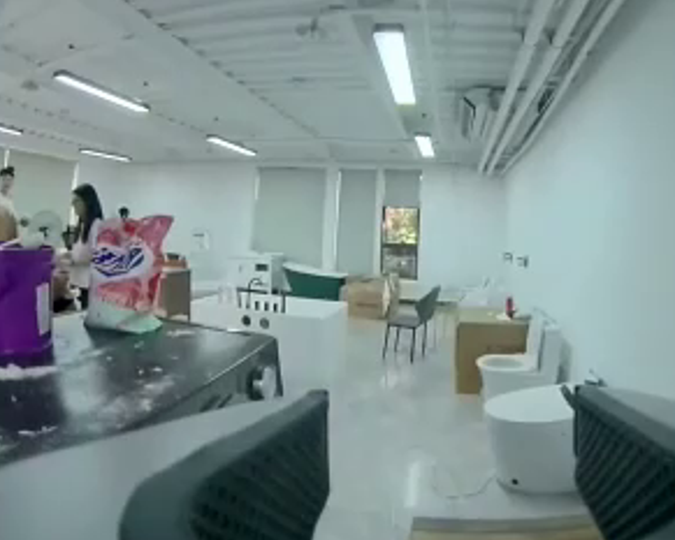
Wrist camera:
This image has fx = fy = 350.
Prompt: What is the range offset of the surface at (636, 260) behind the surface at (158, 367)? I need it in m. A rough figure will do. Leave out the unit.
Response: 0.7

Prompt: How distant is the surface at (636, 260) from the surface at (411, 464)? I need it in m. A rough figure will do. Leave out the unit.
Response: 1.7

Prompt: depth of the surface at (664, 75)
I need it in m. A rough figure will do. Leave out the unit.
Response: 0.9

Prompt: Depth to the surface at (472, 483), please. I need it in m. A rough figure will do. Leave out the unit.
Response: 1.7

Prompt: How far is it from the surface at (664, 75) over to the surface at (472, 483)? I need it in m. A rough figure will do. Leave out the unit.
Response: 2.2

